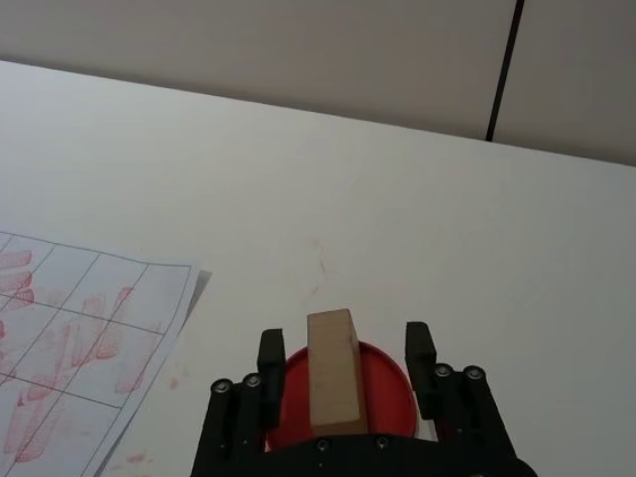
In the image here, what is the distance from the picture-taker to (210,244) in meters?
0.283

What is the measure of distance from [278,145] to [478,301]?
18.3 centimetres

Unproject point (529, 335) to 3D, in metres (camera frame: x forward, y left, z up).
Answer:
(0.232, -0.112, -0.051)

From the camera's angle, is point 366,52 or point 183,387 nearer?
point 183,387

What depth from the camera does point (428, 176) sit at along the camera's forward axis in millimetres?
306

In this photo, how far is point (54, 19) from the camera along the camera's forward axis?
41.9 cm

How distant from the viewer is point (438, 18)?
289mm

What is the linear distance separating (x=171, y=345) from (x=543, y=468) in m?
0.192

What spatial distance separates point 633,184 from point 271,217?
24.2 centimetres

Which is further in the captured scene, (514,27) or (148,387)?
(514,27)

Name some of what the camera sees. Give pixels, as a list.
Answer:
- disc (380, 391)
- stamp (334, 369)

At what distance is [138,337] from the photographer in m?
0.248

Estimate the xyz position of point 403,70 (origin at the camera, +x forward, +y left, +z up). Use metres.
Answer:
(0.322, -0.064, 0.124)

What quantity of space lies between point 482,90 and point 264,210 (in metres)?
0.176

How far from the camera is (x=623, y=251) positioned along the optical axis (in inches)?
10.13

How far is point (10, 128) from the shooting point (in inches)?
14.53

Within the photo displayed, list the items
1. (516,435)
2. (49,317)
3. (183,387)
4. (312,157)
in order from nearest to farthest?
(516,435) → (183,387) → (49,317) → (312,157)

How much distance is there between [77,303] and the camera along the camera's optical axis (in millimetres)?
264
